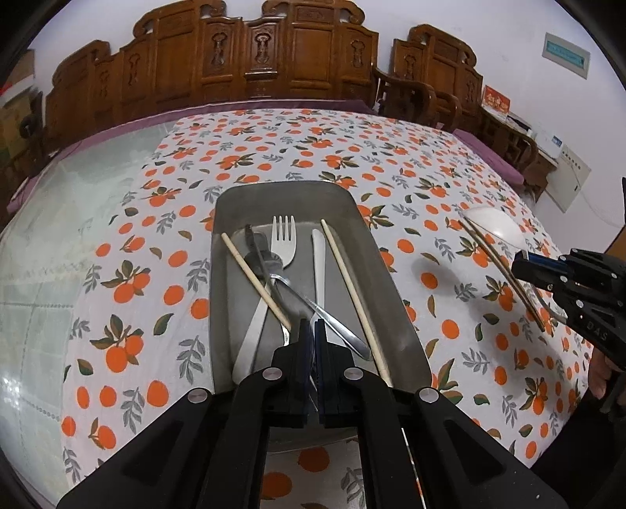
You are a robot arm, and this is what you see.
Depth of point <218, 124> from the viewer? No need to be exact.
Around 17 inches.
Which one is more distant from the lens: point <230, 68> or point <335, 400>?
I think point <230, 68>.
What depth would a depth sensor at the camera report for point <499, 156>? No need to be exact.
It's roughly 37 inches from the lens.
